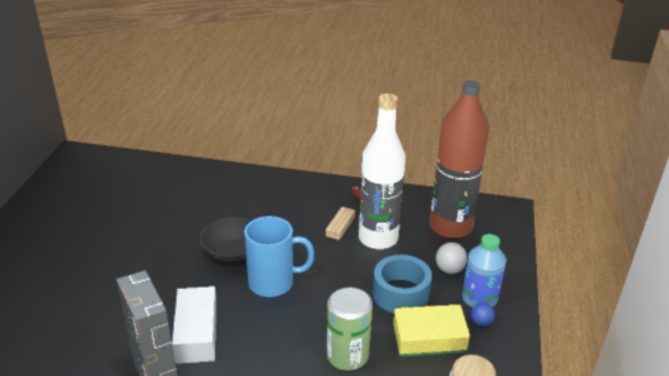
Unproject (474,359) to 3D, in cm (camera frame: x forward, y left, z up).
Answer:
(99.6, -19.3, -23.8)

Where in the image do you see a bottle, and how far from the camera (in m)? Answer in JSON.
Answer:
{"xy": [484, 272], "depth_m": 1.213}

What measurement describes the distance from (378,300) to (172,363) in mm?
370

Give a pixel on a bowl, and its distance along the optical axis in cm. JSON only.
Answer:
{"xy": [226, 239], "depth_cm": 139.9}

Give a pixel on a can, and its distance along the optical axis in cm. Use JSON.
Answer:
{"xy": [349, 329], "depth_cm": 109.0}

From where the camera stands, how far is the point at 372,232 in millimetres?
1373

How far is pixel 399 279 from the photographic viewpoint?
52.03 inches

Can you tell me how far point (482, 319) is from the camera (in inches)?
47.41

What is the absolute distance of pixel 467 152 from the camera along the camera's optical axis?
130.8cm

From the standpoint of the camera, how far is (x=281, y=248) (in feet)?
4.04

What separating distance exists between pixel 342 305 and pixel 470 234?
1.419 feet

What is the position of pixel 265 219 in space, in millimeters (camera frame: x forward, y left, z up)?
(1279, 116, -55)

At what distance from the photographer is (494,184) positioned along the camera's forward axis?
9.548ft

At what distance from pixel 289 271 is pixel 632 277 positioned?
797mm

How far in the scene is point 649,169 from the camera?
2448 mm

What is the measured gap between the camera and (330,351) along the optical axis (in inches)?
44.89
